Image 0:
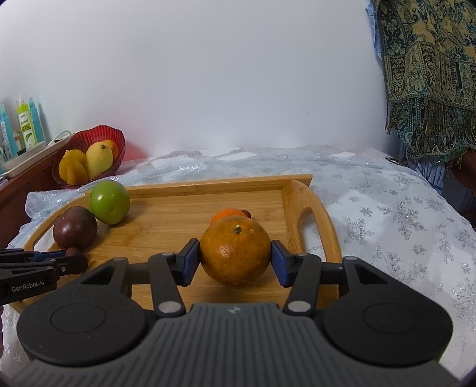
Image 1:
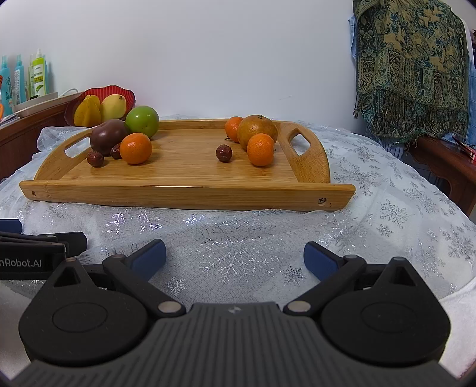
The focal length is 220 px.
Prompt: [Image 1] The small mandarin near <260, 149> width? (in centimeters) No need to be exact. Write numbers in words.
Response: Three centimetres.

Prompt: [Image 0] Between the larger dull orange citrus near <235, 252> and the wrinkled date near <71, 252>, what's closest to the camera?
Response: The larger dull orange citrus.

